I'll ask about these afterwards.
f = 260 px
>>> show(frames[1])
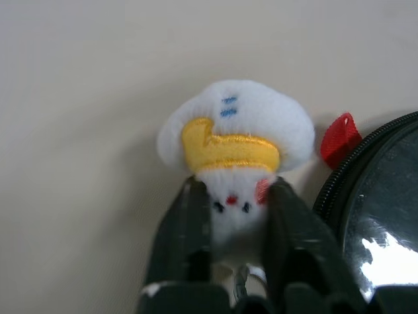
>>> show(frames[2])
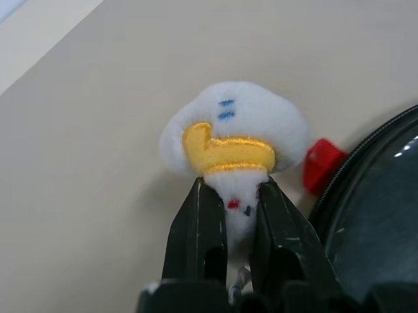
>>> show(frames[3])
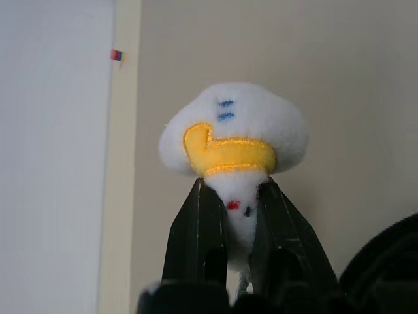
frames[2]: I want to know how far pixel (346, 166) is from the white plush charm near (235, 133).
The actual distance between pixel (346, 166) and the white plush charm near (235, 133) is close to 6.9 centimetres.

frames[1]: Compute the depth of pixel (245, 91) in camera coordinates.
Pixel (245, 91) lies at roughly 9.1 centimetres from the camera.

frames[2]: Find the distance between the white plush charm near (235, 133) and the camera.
In camera coordinates, the white plush charm near (235, 133) has a depth of 7.9 centimetres.

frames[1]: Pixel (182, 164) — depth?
Pixel (182, 164) lies at roughly 9.7 centimetres from the camera.

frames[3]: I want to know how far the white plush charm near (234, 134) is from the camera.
The distance from the camera to the white plush charm near (234, 134) is 7.5 centimetres.

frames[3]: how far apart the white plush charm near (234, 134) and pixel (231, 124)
The vector from the white plush charm near (234, 134) to pixel (231, 124) has a length of 0.3 centimetres.

